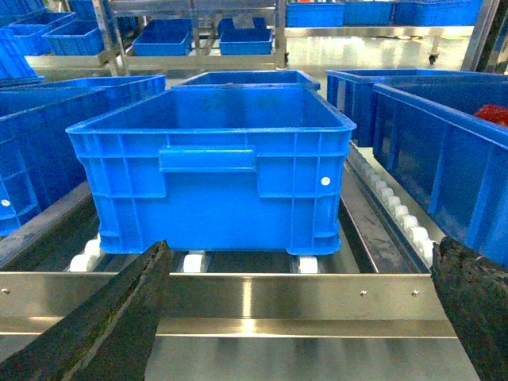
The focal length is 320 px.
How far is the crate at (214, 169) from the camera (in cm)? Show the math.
Physical size: about 28.9 cm
Endpoints: (85, 169), (341, 170)
Size in the image = sqrt((341 - 85)^2 + (170 - 169)^2) = 256 px
Depth = focal length * physical size / size in the image = 320 * 28.9 / 256 = 36.1 cm
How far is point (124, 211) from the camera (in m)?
0.374
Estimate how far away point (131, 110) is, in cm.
48.8
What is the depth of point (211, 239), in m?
0.386
